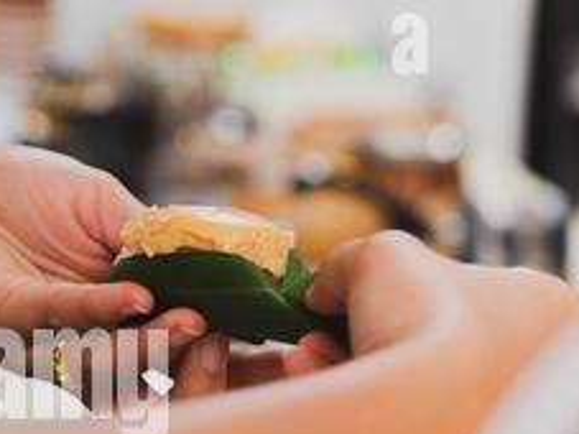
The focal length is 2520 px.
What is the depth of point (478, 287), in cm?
88.5
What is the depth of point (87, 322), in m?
0.952
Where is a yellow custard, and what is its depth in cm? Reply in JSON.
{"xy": [210, 236], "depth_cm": 96.4}
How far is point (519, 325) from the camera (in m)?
0.866
